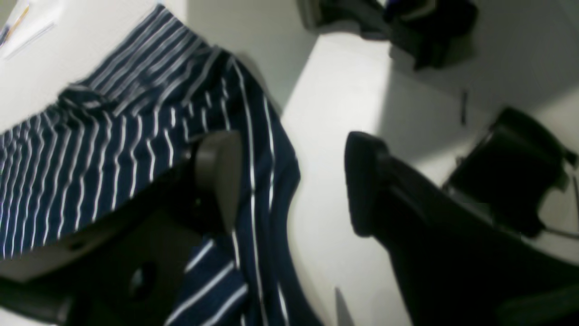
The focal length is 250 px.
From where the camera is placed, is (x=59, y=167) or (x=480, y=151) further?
(x=59, y=167)

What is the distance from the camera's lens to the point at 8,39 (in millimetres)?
522

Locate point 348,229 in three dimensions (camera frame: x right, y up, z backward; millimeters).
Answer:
(52, -59, -221)

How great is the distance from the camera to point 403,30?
0.25 m

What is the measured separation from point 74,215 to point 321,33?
0.38 meters

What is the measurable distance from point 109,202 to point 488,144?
39.6cm

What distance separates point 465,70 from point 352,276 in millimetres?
222

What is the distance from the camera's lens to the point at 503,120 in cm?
19.1

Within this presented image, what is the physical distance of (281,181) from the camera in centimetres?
25.2

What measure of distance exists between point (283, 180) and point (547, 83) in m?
0.25

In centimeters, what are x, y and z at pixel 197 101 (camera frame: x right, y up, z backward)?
(-11.8, 7.9, -31.6)

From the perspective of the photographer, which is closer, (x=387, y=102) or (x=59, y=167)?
(x=387, y=102)

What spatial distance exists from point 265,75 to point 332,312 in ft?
0.84

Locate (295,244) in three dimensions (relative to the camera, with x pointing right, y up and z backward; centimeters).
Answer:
(0.5, -7.5, -22.9)

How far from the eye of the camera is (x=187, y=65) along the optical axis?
0.34 metres

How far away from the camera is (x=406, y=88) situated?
0.25 metres

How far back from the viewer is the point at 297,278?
21.9 cm

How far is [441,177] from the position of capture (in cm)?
21.4

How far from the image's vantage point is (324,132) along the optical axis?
257 millimetres

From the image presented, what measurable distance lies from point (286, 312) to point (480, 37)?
321mm
